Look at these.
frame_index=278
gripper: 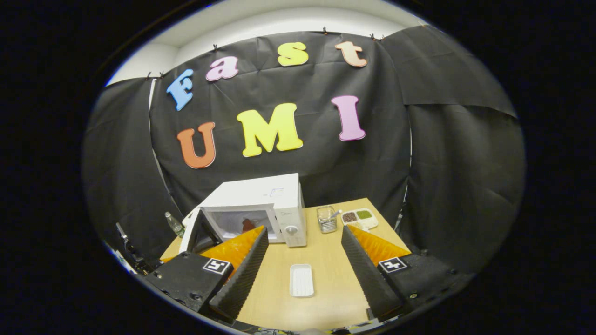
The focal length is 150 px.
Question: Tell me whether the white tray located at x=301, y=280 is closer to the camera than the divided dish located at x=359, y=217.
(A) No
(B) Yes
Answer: B

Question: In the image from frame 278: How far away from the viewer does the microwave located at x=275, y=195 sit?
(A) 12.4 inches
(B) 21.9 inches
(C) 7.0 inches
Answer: B

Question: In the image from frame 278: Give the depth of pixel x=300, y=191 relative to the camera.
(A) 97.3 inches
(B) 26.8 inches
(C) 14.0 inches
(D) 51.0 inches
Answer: B

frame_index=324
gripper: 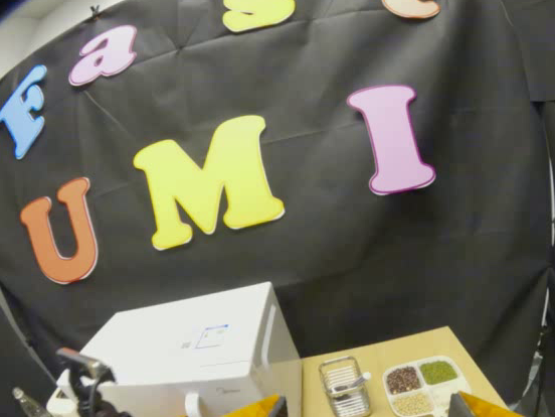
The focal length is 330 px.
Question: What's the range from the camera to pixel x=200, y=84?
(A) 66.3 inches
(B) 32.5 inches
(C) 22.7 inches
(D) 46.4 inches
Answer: B

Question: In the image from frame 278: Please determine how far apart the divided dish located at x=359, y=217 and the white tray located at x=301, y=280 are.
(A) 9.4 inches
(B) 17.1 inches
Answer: B

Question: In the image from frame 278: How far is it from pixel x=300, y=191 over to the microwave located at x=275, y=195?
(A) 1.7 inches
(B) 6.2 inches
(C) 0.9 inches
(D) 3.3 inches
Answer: B

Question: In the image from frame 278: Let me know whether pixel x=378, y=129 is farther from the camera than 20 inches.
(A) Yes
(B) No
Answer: A

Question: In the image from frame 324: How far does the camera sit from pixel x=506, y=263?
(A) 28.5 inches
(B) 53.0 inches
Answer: A

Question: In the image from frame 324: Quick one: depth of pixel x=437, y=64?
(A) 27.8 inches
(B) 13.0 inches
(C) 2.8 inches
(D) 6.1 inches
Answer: A

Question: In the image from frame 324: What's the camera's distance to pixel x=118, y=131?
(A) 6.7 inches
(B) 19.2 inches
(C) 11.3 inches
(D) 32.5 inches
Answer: D

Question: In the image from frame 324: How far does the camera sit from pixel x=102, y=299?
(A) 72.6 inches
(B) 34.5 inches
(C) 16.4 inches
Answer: B

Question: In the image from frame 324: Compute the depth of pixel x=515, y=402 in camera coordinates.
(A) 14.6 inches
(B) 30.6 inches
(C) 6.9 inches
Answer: B

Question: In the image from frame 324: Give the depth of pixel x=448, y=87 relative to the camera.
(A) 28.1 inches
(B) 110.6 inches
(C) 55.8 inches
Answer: A

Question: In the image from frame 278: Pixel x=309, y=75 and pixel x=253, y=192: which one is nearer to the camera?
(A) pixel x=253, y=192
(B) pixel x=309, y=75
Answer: A

